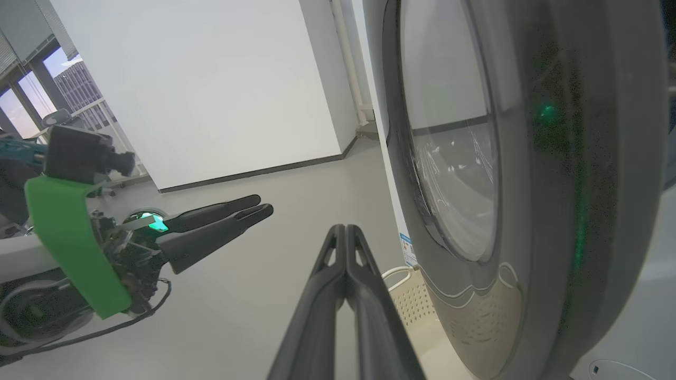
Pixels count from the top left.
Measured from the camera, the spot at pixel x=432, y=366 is 18 inches away.
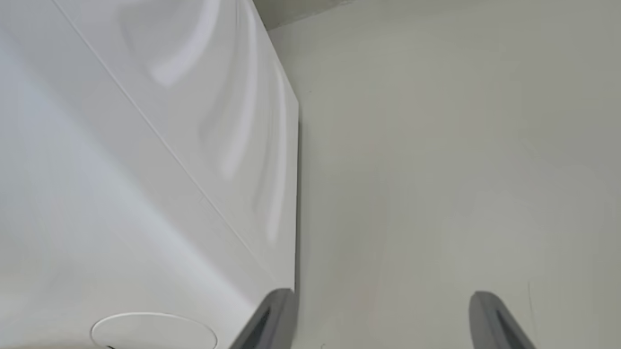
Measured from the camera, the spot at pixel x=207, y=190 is 14 inches away.
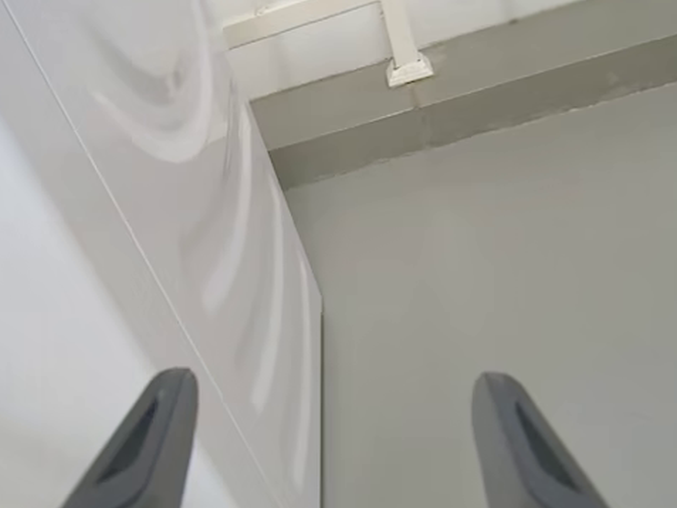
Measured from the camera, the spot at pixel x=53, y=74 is 12 inches away.
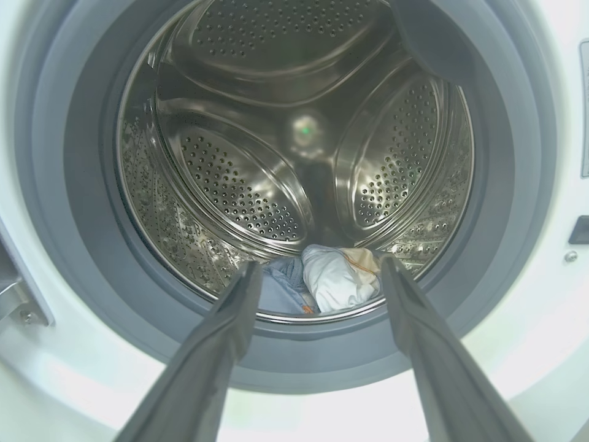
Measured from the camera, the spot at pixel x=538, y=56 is 5 inches away.
